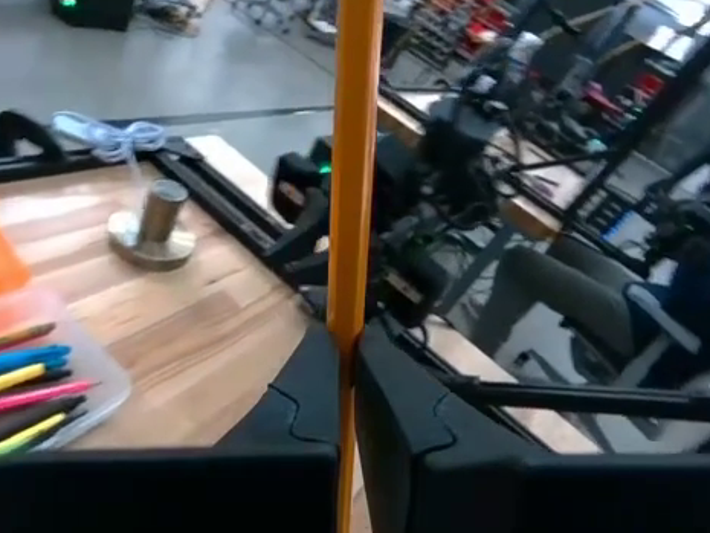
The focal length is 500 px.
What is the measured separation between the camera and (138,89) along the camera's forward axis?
275.5 centimetres

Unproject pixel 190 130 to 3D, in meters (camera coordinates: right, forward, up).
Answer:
(-0.923, 2.682, 0.759)

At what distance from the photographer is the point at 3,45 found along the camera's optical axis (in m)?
2.38

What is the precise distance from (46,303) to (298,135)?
3151 mm

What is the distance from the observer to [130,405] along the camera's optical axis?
0.40m

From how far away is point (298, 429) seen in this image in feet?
0.20

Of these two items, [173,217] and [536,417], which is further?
[536,417]

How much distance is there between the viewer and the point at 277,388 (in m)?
0.07

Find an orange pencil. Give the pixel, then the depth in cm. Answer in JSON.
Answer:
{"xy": [353, 158], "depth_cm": 8.8}

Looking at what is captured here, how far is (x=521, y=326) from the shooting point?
2097 mm

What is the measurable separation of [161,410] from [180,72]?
332.3 centimetres

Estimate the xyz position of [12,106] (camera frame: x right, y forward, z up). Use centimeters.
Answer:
(-150.9, 203.2, 71.0)

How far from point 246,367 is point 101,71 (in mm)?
2841

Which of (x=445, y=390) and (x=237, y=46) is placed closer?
(x=445, y=390)

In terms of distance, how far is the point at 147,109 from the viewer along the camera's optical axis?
8.641 ft

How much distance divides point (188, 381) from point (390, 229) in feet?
0.77

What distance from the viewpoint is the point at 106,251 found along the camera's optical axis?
1.706 feet

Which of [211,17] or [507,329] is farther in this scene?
[211,17]
